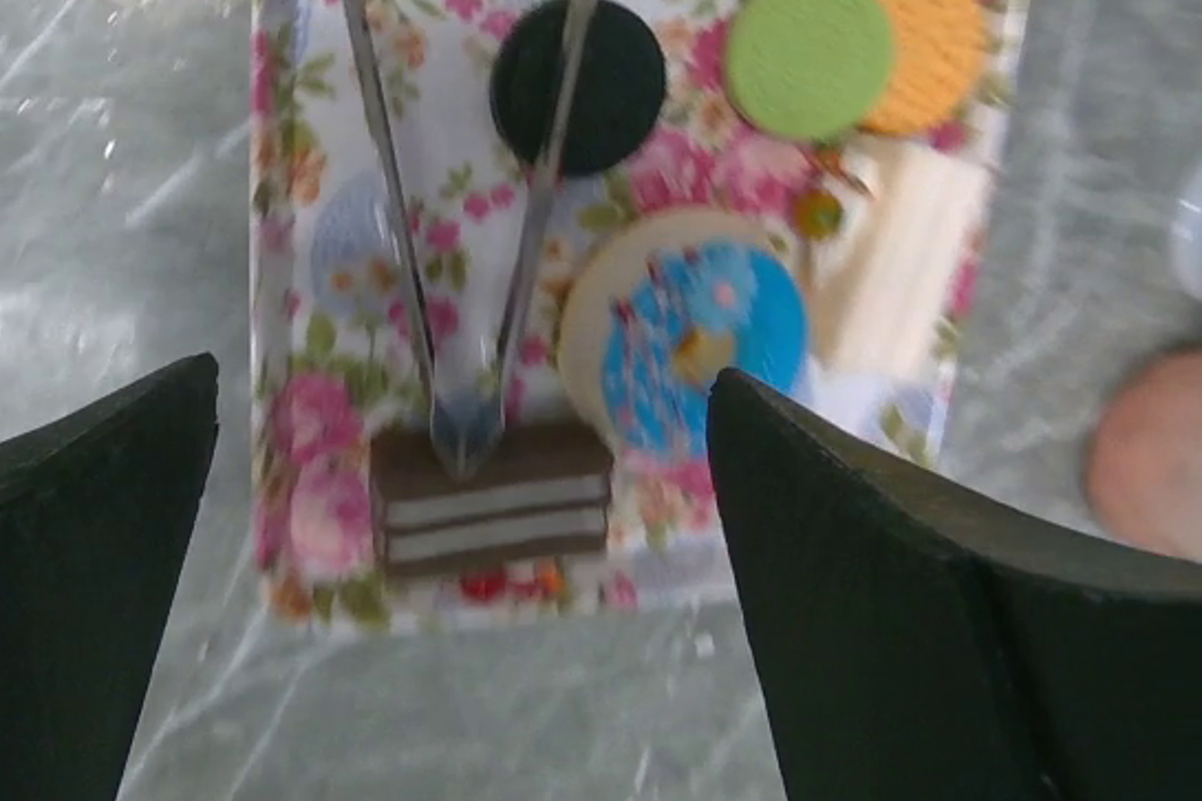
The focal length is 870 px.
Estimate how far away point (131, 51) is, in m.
0.206
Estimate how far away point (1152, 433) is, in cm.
29.3
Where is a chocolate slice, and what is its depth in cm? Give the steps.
Location: (537, 499)
Edges: (374, 504), (609, 491)
Size in the image = √((609 − 374)² + (504 − 491)²) = 235 px
True size ≈ 6.5 cm
Depth = focal length × true size / size in the image = 870 × 6.5 / 235 = 24.1 cm
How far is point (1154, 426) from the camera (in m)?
0.293
